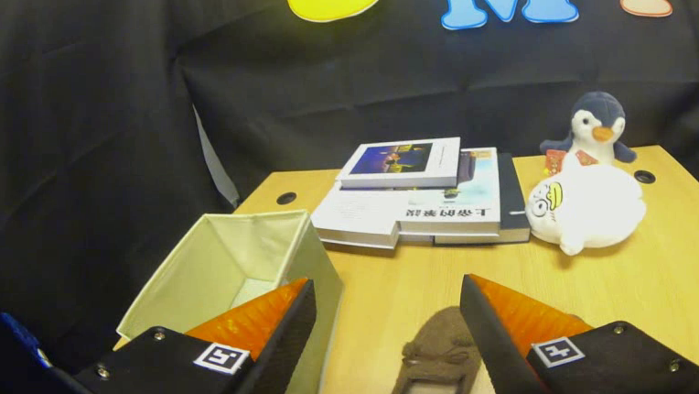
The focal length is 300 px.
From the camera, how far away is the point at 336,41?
686mm

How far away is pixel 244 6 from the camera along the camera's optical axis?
68.0 centimetres

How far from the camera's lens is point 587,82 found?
50.5 centimetres

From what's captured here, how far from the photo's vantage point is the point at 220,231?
0.436m

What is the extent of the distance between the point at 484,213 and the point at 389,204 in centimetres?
15.9

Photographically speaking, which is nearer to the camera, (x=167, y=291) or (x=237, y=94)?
(x=167, y=291)

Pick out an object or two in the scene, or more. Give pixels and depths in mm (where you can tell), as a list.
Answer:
- white plush toy (588, 207): 319 mm
- table (689, 283)
- penguin plush (596, 131): 352 mm
- pale fabric storage box (223, 264): 462 mm
- brown slipper-like shoe (434, 377)

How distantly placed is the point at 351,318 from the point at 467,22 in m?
0.731

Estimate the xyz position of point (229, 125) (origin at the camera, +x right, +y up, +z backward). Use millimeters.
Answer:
(-427, 270, -965)

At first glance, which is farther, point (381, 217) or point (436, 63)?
point (436, 63)

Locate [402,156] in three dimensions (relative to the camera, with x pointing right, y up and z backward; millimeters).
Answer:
(105, 94, -593)

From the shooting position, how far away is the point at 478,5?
1.665 feet

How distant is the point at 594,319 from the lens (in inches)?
10.10

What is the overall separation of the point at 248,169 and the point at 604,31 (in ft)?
3.977

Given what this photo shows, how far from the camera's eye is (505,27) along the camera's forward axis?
0.517 metres

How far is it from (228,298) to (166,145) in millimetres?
674

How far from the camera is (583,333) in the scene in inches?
2.58
